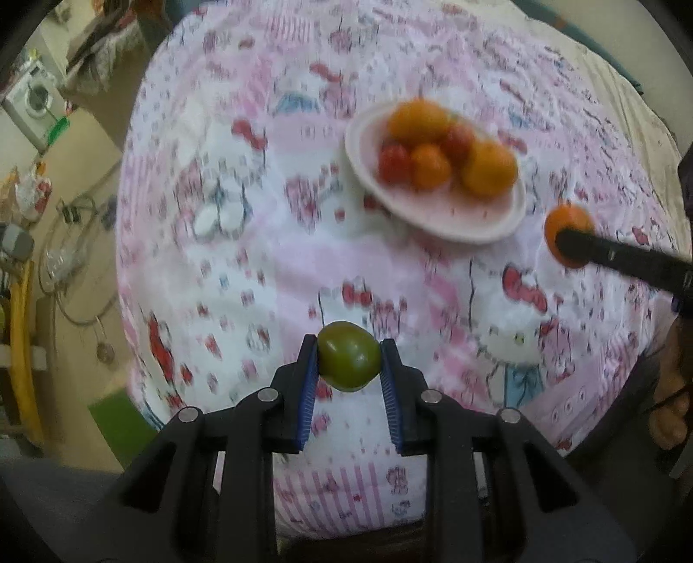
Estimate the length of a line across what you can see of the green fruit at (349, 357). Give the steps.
Actual span: about 3.1 cm
Opposite edges: (348, 322), (350, 391)
Span in pixels = sqrt((350 - 348)^2 + (391 - 322)^2) = 69 px
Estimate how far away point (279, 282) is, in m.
0.190
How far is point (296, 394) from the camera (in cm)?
8.0
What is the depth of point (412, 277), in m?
0.214
